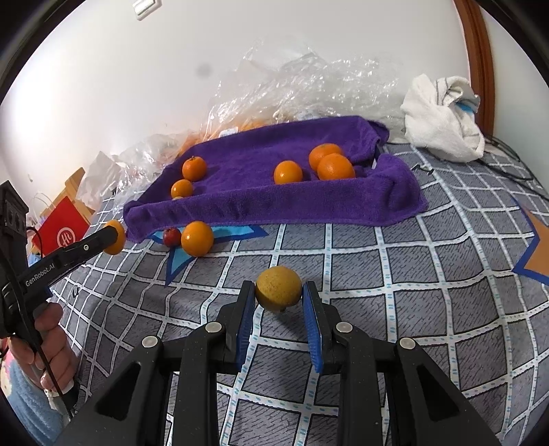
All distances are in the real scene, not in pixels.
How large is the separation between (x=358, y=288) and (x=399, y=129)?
327 mm

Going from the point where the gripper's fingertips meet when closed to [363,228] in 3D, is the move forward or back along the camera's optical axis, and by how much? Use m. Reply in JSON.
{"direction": "forward", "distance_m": 0.041}

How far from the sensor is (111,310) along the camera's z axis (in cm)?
16.5

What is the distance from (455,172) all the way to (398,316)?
210 mm

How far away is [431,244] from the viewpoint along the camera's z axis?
0.443 ft

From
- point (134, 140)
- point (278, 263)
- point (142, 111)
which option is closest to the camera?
point (278, 263)

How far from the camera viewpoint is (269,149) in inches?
13.19

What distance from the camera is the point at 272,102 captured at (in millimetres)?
397

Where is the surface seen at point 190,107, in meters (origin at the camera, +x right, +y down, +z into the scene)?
(-0.239, -0.343, 0.462)

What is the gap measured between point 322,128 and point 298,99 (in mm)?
125

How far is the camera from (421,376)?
4.9 cm

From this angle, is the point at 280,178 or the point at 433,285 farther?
the point at 280,178

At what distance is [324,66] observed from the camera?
0.339 metres

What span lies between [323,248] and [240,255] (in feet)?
0.238

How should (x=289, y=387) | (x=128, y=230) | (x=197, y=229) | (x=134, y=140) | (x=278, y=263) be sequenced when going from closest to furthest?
(x=289, y=387) → (x=278, y=263) → (x=197, y=229) → (x=128, y=230) → (x=134, y=140)

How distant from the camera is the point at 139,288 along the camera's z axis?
18.4 cm

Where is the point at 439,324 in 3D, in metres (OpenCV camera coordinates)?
(0.097, 0.055, 0.092)

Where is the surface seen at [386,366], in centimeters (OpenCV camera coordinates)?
(4.1, 5.0, 6.1)

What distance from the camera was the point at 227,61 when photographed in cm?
37.1

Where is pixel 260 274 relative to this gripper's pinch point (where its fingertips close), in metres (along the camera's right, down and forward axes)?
(-0.011, -0.013, -0.008)

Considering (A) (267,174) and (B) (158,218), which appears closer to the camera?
(B) (158,218)

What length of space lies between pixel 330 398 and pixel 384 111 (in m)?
0.446

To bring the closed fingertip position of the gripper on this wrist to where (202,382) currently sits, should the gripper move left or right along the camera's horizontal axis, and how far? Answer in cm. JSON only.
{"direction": "left", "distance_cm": 2.4}

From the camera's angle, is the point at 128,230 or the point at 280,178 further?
the point at 128,230

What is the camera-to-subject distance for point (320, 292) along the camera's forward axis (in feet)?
0.456

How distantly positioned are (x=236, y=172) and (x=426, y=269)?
0.897 ft

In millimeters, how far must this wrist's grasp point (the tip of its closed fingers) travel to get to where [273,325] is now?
23
